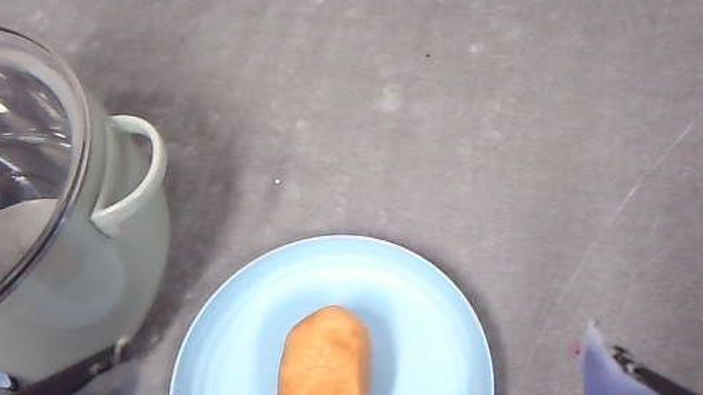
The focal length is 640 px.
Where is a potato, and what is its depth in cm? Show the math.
Location: (323, 382)
Edges: (278, 378), (367, 389)
Size in the image = sqrt((367 - 278)^2 + (389 - 378)^2) = 90 px
Physical size: about 5.1 cm
Depth = focal length * physical size / size in the image = 640 * 5.1 / 90 = 36.3 cm
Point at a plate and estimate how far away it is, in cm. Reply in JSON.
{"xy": [440, 377], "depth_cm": 40.8}
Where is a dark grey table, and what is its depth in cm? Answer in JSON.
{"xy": [540, 80], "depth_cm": 51.5}
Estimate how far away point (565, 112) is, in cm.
49.7
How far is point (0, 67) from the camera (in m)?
0.421
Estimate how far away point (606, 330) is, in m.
0.415
